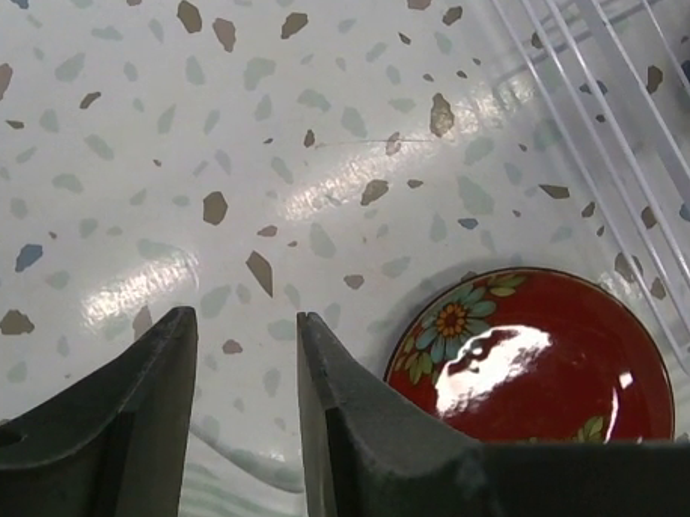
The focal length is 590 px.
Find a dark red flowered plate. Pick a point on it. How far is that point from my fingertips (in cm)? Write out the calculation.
Where the fingertips would meet: at (245, 322), depth ≈ 14.8 cm
Dark red flowered plate: at (525, 354), depth ≈ 32.6 cm
Forward = object depth − fingertip depth = 32.6 − 14.8 = 17.8 cm
Right of the fingertips ≈ 14.6 cm
Down from the fingertips ≈ 4.8 cm
Distance = √(forward² + right² + down²) = √(17.8² + 14.6² + 4.8²) = 23.5 cm
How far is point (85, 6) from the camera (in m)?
0.341
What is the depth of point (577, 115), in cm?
34.0
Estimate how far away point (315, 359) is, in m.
0.108
